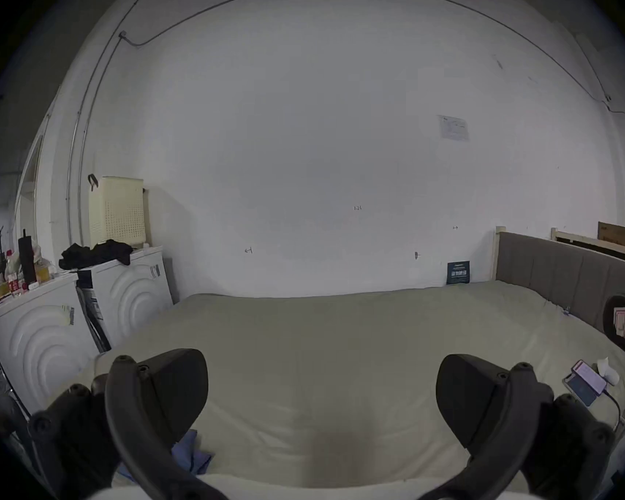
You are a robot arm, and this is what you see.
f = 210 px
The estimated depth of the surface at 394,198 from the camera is 106.2 centimeters.
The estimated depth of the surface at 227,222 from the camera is 117.0 centimeters.
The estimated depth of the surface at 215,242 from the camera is 119.8 centimeters.
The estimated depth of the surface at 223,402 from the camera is 39.8 centimeters.
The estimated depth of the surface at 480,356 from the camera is 43.3 centimeters.
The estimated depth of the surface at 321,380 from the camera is 48.0 centimeters.
